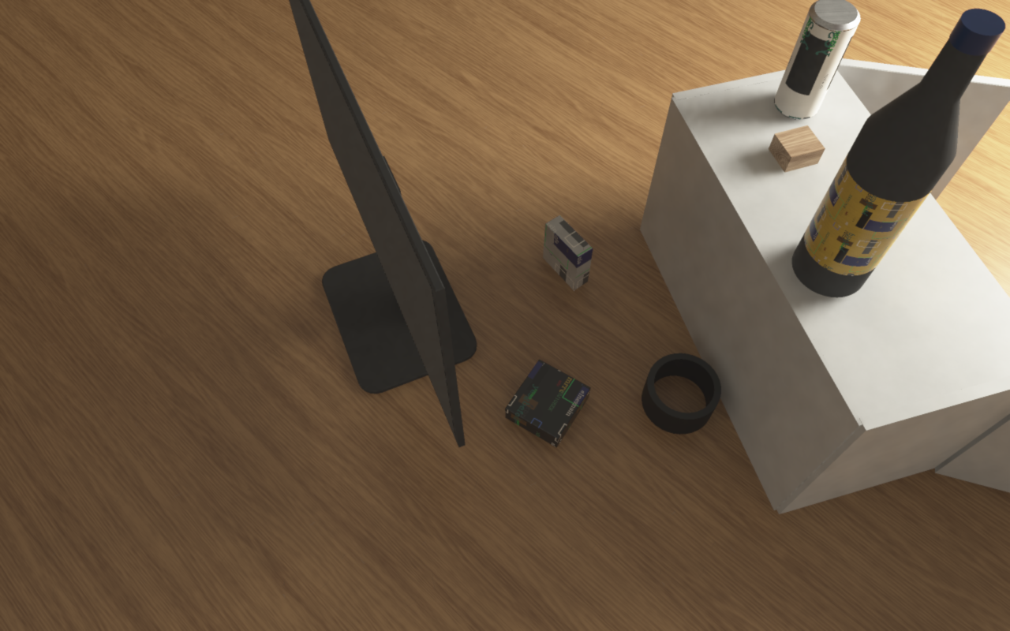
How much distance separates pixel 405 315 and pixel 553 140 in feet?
1.613

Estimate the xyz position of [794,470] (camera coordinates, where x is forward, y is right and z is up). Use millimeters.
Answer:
(838, 324, -173)

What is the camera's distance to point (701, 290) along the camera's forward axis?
3.186 feet

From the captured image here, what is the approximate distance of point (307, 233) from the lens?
3.749 ft

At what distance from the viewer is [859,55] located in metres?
1.348

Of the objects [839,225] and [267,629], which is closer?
[839,225]

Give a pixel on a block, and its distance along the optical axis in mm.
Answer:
(796,148), 842 mm

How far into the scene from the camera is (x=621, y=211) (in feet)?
3.812

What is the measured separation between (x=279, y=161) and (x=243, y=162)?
5.9 centimetres

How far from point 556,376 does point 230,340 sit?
17.99 inches

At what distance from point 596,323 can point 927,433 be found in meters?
0.433

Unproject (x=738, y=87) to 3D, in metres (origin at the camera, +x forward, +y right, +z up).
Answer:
(0.930, 0.289, 0.282)

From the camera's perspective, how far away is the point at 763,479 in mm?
925

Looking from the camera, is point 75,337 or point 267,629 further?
point 75,337

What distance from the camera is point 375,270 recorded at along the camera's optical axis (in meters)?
1.094

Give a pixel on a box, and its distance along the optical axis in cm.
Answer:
(548, 402), 95.9 cm

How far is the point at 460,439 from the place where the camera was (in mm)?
836

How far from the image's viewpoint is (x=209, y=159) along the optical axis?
1222mm

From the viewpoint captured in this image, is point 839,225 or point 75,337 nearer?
point 839,225
